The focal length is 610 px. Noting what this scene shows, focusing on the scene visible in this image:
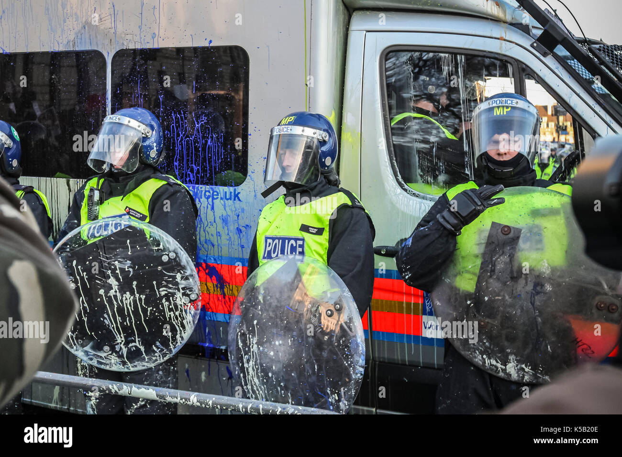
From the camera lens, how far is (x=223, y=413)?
12.3 feet

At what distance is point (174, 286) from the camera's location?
3.12 meters

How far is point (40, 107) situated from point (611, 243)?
4.37 m

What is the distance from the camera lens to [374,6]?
3713 mm

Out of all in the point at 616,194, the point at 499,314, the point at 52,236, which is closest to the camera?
the point at 616,194

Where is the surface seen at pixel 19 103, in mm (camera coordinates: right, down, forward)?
(-2221, -951, 4668)

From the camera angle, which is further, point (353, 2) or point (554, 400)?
point (353, 2)

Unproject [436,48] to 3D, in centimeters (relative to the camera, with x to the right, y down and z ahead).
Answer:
(74, -105, 359)

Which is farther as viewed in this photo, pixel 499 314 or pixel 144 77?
pixel 144 77

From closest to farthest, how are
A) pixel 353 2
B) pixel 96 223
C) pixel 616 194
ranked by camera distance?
pixel 616 194 < pixel 96 223 < pixel 353 2

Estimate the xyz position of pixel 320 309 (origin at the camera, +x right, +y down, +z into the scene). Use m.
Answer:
(0.04, 0.35, 2.62)

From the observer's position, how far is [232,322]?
2.79 m

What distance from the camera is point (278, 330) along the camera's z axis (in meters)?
2.66

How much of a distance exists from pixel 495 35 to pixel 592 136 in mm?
781

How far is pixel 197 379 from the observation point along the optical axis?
161 inches

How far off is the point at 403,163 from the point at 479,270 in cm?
114

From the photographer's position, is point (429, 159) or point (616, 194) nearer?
point (616, 194)

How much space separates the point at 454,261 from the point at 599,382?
198 centimetres

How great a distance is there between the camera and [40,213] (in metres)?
4.16

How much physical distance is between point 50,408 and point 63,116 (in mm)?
2223

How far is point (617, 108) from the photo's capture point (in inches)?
127

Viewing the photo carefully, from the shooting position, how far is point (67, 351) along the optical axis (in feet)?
14.0

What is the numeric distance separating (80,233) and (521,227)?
2.15 m
